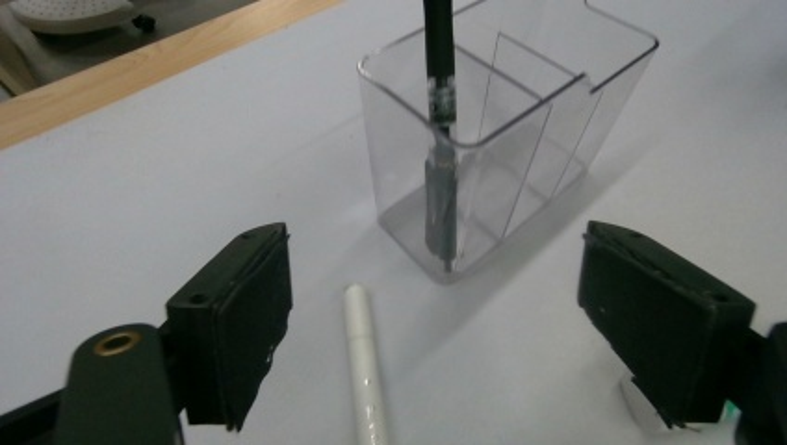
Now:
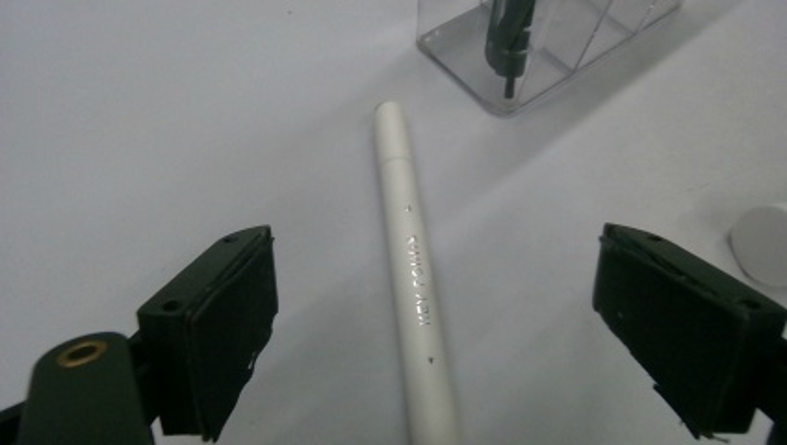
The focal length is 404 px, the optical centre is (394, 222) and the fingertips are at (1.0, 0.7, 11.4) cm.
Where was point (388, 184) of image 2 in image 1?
[354, 359]
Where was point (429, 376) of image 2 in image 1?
out of view
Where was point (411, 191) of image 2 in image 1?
[371, 365]
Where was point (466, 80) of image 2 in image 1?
[415, 254]
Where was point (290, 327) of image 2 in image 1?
out of view
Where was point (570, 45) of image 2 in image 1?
[498, 215]
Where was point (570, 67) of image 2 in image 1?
[498, 237]
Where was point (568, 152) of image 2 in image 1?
[496, 314]
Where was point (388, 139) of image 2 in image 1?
[354, 319]
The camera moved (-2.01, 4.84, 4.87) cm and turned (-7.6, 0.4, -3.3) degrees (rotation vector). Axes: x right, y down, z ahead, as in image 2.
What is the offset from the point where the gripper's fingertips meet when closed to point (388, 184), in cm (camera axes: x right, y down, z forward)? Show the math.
In image 1: (354, 359)
Lens distortion: small
Without the rotation = (354, 359) rotated by (7.6, -0.4, 3.3) degrees = (347, 299)
Parallax in y = 299 - 184 = 115 px
Pixels from centre = 299 - 222 = 77 px
Depth = (focal length · move down - pixels from centre · move ahead) / parallax = (404 · 4.84 - 77 · 4.87) / 115 = (1955.36 - 374.99) / 115 = 1580.37 / 115 = 13.7 cm
Right of the camera = (x - centre x) · depth / focal length = (388 - 394) · 13.7 / 404 = -0.2 cm
Down from the camera = (y - centre y) · depth / focal length = (184 - 222) · 13.7 / 404 = -1.3 cm
From the fingertips = (right, down, depth) - fingertips = (-0.2, -1.3, 13.7) - (1.0, 0.7, 11.4) = (-1.2, -2.0, 2.3) cm
Between the fingers? no
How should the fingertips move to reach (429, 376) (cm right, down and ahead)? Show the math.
In image 1: out of view, so can't triangulate
Depth ≈ 10.8 cm
Right of the camera = (x - centre x) · depth / focal length = (429 - 394) · 10.8 / 404 = 0.9 cm
Down from the camera = (y - centre y) · depth / focal length = (376 - 222) · 10.8 / 404 = 4.1 cm
From the fingertips = (right, down, depth) - fingertips = (0.9, 4.1, 10.8) - (1.0, 0.7, 11.4) = (-0.1, 3.4, -0.6) cm
Between the fingers? no
